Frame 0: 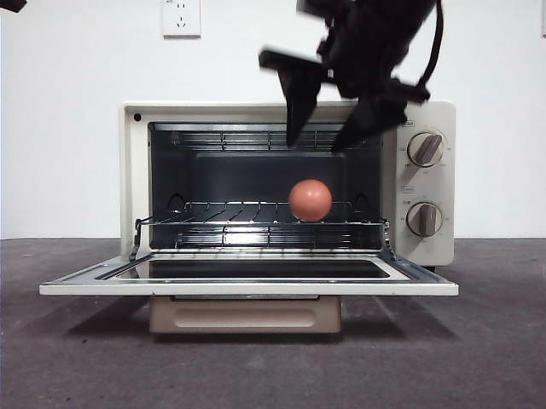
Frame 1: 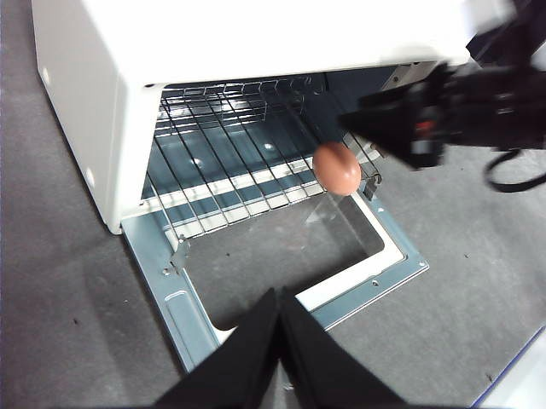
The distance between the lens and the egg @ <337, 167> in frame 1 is 385 millimeters.
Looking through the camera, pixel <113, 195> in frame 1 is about 300 millimeters away.
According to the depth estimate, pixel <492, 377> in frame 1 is 448 millimeters from the camera.
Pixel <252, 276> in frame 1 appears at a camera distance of 403 millimeters.
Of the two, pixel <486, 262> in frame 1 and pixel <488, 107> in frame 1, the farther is pixel <486, 262> in frame 1.
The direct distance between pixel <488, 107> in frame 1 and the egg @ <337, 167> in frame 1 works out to 139 millimeters.
